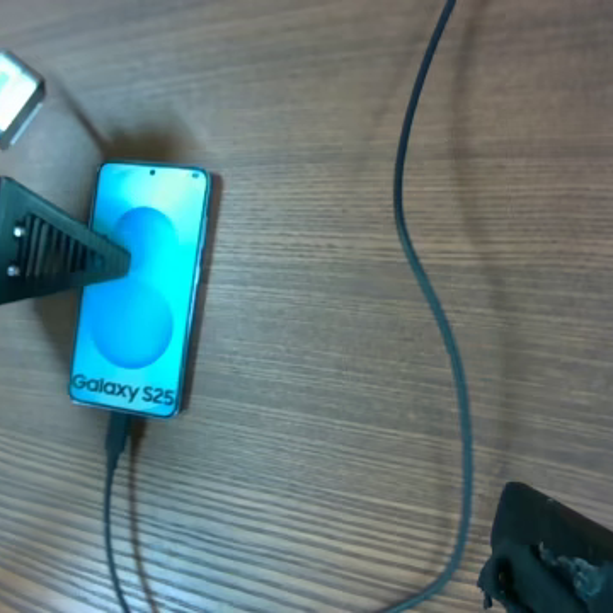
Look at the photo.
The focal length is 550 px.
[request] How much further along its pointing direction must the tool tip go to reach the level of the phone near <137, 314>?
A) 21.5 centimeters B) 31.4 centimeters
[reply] A
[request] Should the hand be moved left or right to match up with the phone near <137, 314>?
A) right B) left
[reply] B
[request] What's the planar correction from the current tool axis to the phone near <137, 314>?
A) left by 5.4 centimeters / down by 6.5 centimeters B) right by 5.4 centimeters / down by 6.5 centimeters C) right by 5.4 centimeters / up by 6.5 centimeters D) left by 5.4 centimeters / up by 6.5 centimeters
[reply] A
